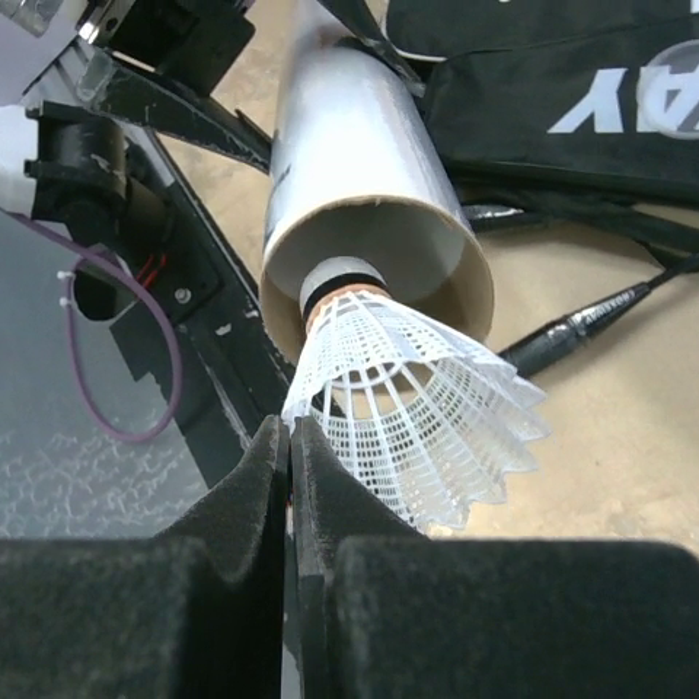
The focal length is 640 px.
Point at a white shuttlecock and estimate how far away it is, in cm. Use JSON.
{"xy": [420, 404], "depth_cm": 16.2}
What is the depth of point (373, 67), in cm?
25.6
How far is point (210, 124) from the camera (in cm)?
27.2
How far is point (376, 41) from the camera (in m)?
0.267
